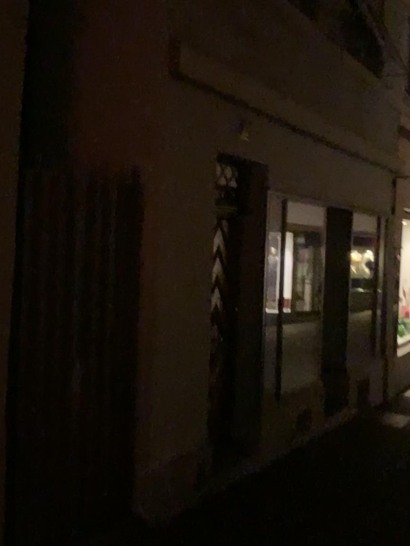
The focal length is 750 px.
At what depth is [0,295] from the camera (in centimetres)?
345

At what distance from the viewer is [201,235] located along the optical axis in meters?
4.98

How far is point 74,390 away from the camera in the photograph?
13.6 feet

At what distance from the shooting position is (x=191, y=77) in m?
4.70

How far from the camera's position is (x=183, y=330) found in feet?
16.2

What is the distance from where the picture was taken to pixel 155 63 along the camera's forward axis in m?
4.62

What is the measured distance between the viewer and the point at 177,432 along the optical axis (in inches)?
195

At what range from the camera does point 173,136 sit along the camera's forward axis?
4.69m
